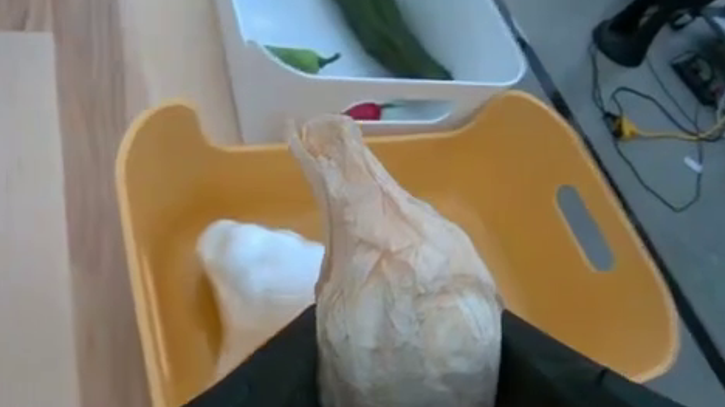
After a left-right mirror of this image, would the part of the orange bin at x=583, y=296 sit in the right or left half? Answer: left
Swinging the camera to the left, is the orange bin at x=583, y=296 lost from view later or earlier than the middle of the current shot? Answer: earlier
